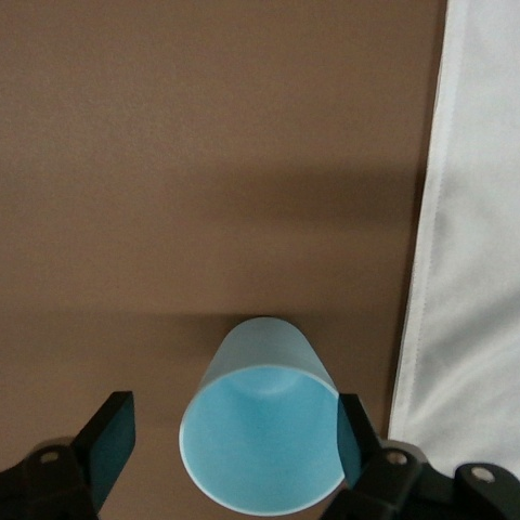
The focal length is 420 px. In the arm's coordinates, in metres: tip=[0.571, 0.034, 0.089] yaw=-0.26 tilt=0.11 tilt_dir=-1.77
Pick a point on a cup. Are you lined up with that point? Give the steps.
Cup: pixel (259, 425)
Spot straight below the gripper: (243, 334)
Error right in the picture ≈ 0.009 m
Error up in the picture ≈ -0.048 m
Picture right, in the arm's axes = (cos(yaw), sin(yaw)) = (cos(-0.26), sin(-0.26)) = (0.966, -0.257)
Picture up, in the arm's axes = (-sin(yaw), cos(yaw)) = (0.257, 0.966)
Move = error right × picture right + error up × picture up = 0.009 × (0.966, -0.257) + (-0.048) × (0.257, 0.966) = (-0.004, -0.049) m
New position = tip + move = (0.571, 0.034) + (-0.004, -0.049) = (0.567, -0.015) m
Length of the move = √((-0.004)² + (-0.049)²) = 0.049 m
Lined up (within 0.02 m)? 0.049 ≥ 0.02, so no
